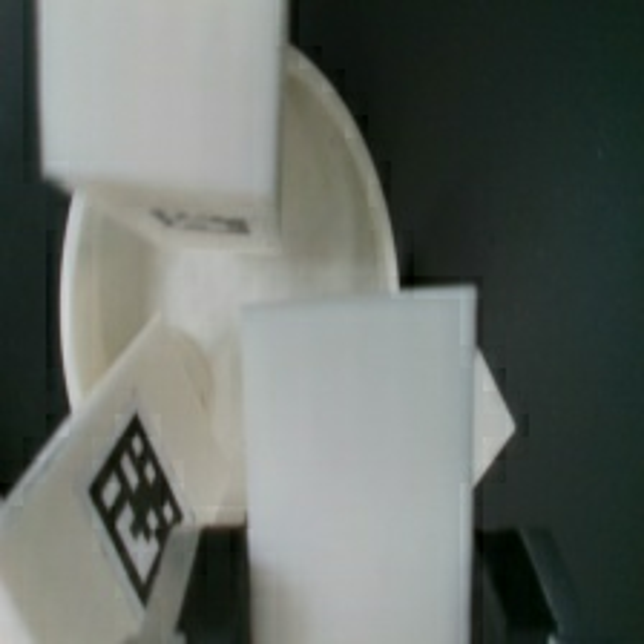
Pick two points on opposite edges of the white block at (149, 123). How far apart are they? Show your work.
Physical span ~ 3.6 cm
Opposite edges: (41, 123), (277, 123)
Span in the image = 277 - 41 = 236 px
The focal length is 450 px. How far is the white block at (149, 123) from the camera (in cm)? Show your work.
Distance from the camera = focal length * physical span / span in the image = 450 * 3.6 / 236 = 6.9 cm
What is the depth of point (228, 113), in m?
0.07
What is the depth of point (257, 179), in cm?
7.2
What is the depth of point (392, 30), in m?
0.16
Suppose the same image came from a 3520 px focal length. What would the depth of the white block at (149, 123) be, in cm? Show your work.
Distance from the camera = focal length * physical span / span in the image = 3520 * 3.6 / 236 = 53.7 cm
